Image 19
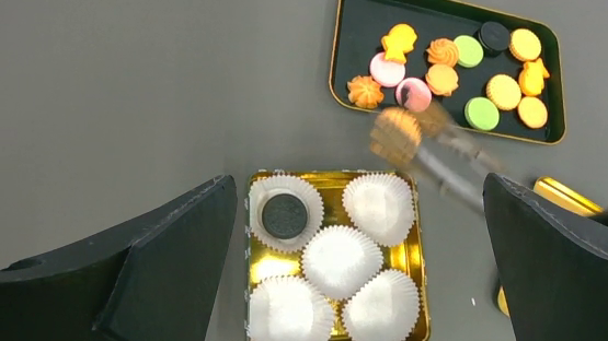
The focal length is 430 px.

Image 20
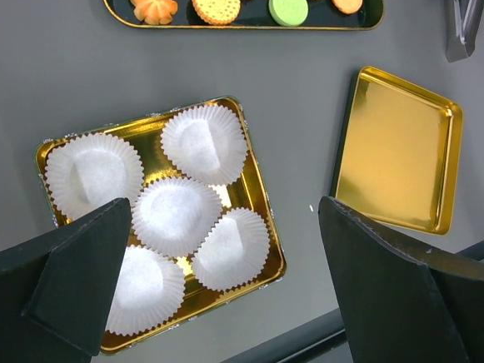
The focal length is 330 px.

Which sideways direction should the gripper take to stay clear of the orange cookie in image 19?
Left
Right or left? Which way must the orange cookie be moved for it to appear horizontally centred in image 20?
Right
